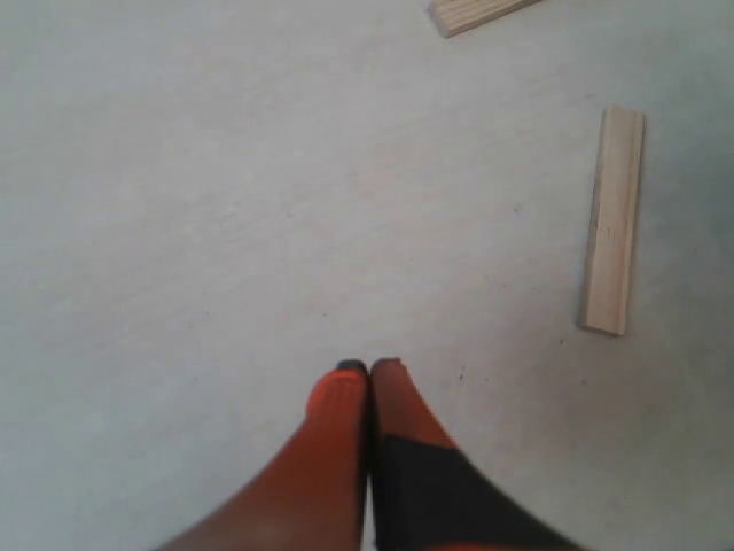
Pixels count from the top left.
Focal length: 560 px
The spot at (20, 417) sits 19.7 centimeters from the camera.
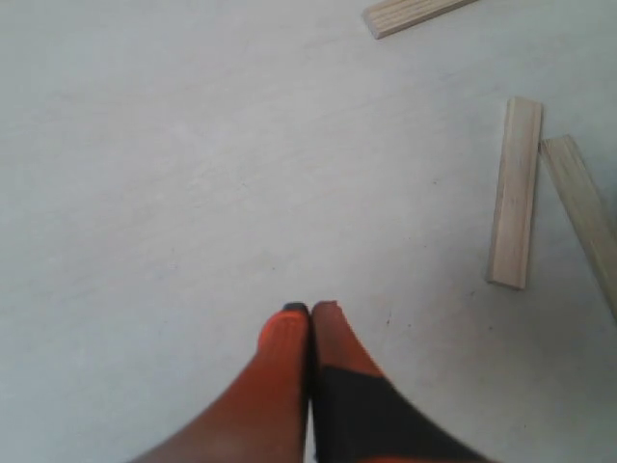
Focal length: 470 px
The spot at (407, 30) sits 27.4 centimeters from the camera.
